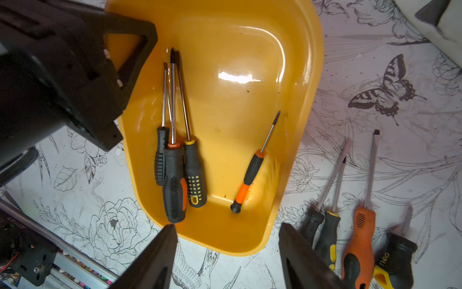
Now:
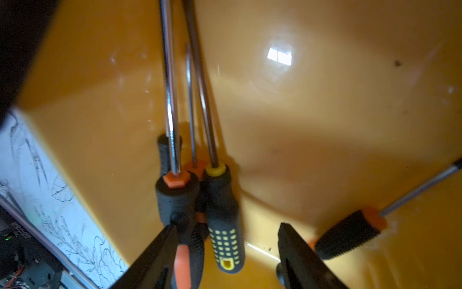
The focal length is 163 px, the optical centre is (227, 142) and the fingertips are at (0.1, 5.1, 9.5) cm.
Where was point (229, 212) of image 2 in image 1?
[196, 165]
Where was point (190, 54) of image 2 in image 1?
[179, 87]
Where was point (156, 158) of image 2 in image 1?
[155, 139]
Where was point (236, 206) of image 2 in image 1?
[201, 163]
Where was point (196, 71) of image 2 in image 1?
[181, 95]
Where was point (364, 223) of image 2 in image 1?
[258, 157]
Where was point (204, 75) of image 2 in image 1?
[185, 97]
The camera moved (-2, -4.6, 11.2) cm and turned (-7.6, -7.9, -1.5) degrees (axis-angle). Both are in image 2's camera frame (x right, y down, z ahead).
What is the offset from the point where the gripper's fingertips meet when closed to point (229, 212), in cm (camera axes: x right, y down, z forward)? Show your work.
Same point in image 1: (196, 165)
Lens distortion: small
Without the rotation = (196, 165) rotated by (7.6, 7.9, 1.5) degrees = (219, 142)
Disparity in y = 142 - 212 = -70 px
Pixels from centre = 142 - 142 = 0 px
Depth = (focal length * move down - pixels from centre * move ahead) / disparity = (163 * (-4.6) - 0 * 11.2) / (-70) = (-749.8 - 0) / (-70) = -749.8 / (-70) = 10.7 cm
Right of the camera: about 0.1 cm
Down from the camera: about 4.3 cm
Offset = (right, down, depth) - fingertips = (0.1, 4.3, 10.7) - (0.1, 5.1, 9.5) = (0.0, -0.8, 1.2) cm
Would closing now pinch that exact spot? maybe
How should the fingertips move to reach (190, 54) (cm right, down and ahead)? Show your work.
Same point in image 1: (179, 87)
Lens distortion: small, but non-square pixels can throw off triangulation
Depth: about 8.5 cm
Right of the camera: about -1.9 cm
Down from the camera: about -4.2 cm
Offset = (right, down, depth) - fingertips = (-1.9, -4.2, 8.5) - (0.1, 5.1, 9.5) = (-2.0, -9.3, -1.0) cm
Would closing now pinch that exact spot? no
